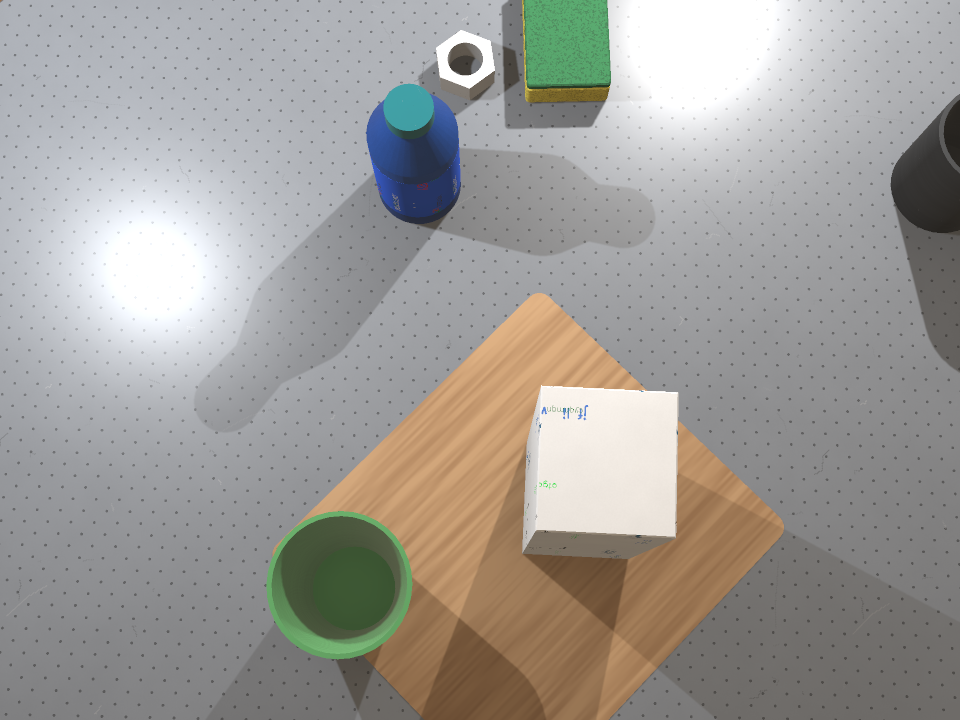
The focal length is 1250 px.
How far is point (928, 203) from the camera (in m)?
0.831
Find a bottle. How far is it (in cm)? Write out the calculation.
Location: (415, 154)
Edges: (370, 156), (458, 151)
Apparent size = sqrt((458 - 370)^2 + (156 - 151)^2) = 88 px
Real size: about 5.5 cm
Distance = focal length * real size / apparent size = 1250 * 5.5 / 88 = 78.1 cm
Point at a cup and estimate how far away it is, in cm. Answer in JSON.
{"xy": [339, 585], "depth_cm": 81.3}
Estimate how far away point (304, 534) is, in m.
0.748
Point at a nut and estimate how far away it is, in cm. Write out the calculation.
Location: (465, 48)
Edges: (460, 30), (470, 99)
Apparent size = sqrt((470 - 460)^2 + (99 - 30)^2) = 70 px
Real size: about 4.9 cm
Distance = focal length * real size / apparent size = 1250 * 4.9 / 70 = 87.5 cm
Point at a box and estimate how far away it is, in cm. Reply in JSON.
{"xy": [601, 472], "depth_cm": 62.5}
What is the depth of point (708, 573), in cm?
81.9
